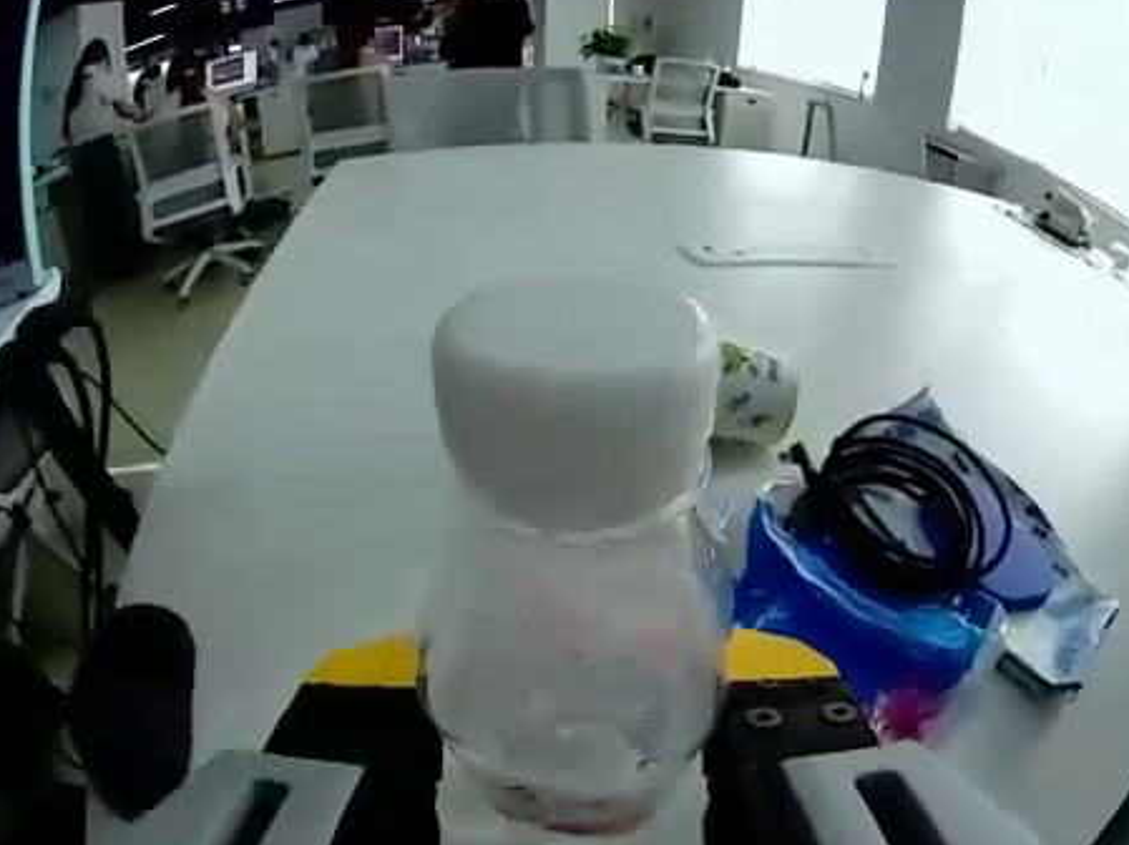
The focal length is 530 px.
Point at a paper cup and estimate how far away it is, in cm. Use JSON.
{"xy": [760, 388], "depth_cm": 27.2}
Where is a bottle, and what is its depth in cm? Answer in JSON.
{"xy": [574, 614], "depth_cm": 6.6}
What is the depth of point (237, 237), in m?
2.229
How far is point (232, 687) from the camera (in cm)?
16.9
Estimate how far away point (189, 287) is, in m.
1.990
